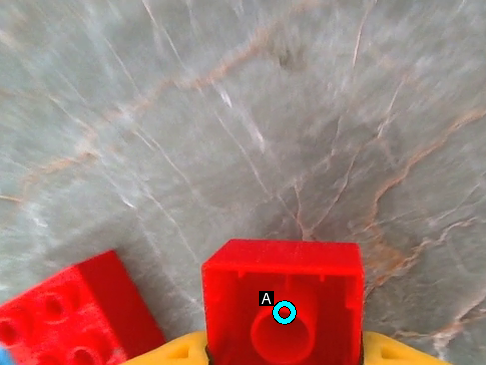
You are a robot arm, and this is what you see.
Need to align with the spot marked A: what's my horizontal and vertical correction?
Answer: left 0.2 cm, up 1.9 cm
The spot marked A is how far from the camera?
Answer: 7.9 cm
